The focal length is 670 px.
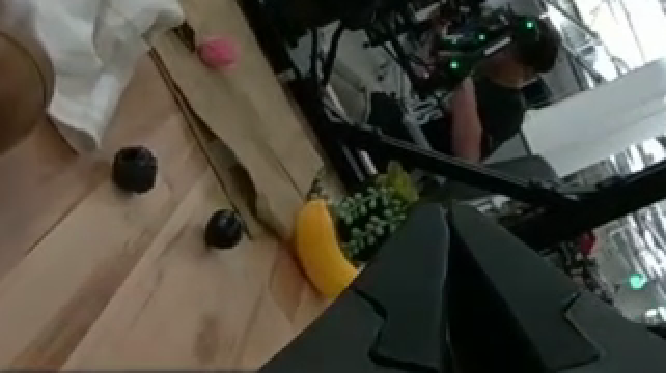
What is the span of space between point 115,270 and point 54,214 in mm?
44

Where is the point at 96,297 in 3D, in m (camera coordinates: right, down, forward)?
(-0.111, 0.052, 0.336)

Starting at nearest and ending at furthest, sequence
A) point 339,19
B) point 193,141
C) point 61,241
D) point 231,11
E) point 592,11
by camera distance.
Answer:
point 61,241
point 193,141
point 231,11
point 339,19
point 592,11

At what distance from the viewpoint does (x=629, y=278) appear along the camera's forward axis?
4.734 m

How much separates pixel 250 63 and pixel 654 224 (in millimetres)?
4701

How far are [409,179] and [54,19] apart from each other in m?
0.476

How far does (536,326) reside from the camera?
0.219 ft

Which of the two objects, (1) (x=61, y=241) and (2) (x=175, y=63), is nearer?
(1) (x=61, y=241)

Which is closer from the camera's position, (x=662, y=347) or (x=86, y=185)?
(x=662, y=347)

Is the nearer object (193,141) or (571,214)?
(193,141)

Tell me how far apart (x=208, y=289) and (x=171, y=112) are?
129mm

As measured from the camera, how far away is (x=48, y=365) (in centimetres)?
29.3

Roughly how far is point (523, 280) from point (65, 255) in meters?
0.291

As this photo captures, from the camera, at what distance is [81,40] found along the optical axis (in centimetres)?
37.1

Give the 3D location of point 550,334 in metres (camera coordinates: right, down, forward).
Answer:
(0.021, 0.014, 0.065)

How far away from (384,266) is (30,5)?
0.302 meters

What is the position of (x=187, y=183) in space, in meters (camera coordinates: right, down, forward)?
(-0.096, -0.003, 0.462)

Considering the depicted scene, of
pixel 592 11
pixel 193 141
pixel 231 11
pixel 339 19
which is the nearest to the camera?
pixel 193 141

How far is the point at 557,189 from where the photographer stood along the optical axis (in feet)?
2.621

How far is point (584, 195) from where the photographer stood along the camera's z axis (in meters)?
0.794

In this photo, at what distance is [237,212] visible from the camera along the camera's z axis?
51.3 cm

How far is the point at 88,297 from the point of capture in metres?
0.330

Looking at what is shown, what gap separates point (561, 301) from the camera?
0.234 feet
